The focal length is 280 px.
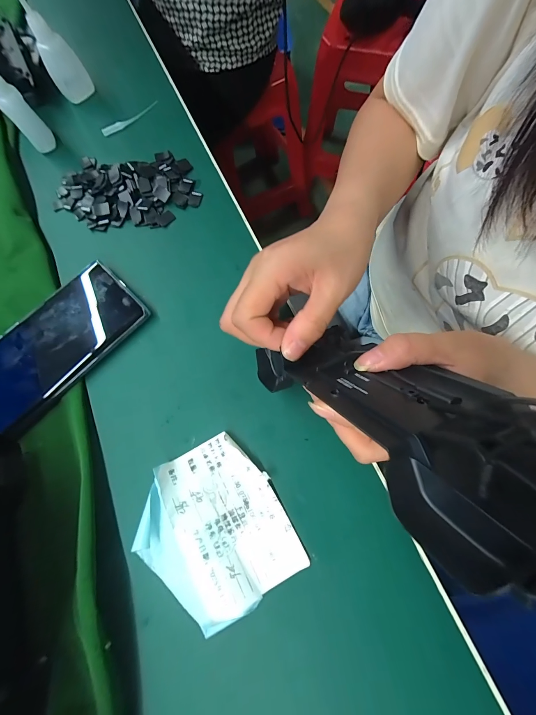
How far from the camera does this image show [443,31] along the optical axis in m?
0.17

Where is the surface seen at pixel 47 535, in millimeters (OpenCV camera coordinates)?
(-146, 117, 197)

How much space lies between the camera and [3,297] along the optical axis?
24.5 centimetres

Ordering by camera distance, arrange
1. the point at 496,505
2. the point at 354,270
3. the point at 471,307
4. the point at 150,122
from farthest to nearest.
the point at 150,122 → the point at 471,307 → the point at 354,270 → the point at 496,505

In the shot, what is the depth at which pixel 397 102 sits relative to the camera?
0.22 metres

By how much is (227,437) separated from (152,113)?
34.4 cm

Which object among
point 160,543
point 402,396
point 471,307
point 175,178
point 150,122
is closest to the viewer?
point 402,396

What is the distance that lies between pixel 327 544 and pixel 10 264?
13.44 inches

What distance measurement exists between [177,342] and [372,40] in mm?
941

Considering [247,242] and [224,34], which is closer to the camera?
[247,242]

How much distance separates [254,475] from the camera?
0.20 m

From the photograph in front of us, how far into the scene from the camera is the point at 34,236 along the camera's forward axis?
0.26 metres

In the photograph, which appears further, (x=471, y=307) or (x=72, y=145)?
(x=72, y=145)

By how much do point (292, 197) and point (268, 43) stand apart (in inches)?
17.74

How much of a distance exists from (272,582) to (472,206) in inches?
11.04

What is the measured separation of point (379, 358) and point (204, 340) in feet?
0.46

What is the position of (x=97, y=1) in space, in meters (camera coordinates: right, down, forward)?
(-0.233, -0.488, 0.370)

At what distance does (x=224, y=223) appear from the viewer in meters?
0.25

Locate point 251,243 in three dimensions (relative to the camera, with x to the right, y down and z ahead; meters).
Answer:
(-0.014, -0.101, 0.245)

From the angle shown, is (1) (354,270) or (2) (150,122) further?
(2) (150,122)

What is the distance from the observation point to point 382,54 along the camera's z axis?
26.91 inches

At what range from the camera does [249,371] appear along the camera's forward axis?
0.730ft

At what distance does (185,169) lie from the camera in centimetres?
26.8
